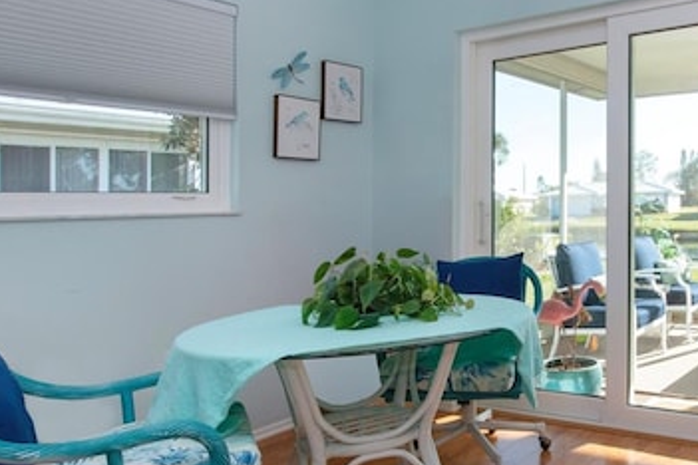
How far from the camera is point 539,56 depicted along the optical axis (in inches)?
144

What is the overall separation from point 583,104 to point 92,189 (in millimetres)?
2332

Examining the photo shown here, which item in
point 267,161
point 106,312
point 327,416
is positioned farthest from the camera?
point 267,161

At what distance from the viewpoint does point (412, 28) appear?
13.2 feet

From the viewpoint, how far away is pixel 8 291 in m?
2.66

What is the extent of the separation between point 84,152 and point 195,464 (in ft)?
5.39

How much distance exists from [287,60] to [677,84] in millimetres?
1929

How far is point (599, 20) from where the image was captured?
337 cm

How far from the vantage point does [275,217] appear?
3640mm

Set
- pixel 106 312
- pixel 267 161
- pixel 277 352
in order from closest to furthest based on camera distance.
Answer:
pixel 277 352 < pixel 106 312 < pixel 267 161

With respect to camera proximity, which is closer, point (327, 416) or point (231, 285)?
point (327, 416)

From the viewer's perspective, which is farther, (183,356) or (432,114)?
(432,114)

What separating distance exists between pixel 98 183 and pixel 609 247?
233cm

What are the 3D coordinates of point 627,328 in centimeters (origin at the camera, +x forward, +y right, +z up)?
(328, 135, -47)

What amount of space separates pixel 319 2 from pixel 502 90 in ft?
3.62

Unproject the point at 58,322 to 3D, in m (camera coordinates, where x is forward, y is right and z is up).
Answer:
(2.79, -1.07, -0.34)

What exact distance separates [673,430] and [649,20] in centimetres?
193

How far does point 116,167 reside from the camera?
10.2 feet

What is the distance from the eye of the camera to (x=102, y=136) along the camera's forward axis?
3062 millimetres

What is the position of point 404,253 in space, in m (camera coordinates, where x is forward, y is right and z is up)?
(2.47, 0.20, -0.07)

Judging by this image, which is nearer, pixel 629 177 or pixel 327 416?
pixel 327 416

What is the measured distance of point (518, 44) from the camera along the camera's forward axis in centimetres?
372

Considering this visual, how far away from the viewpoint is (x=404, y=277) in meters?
2.28
